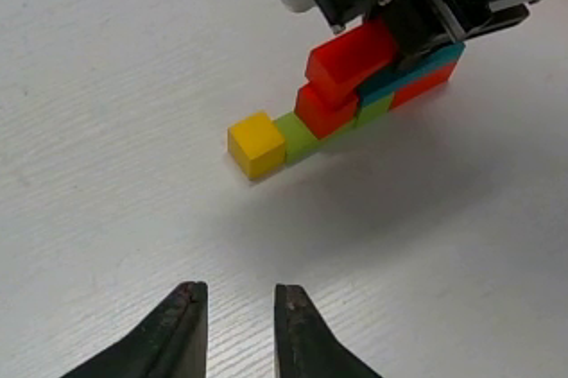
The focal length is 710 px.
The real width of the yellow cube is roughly 29 millimeters.
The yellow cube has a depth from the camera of 401 millimeters.
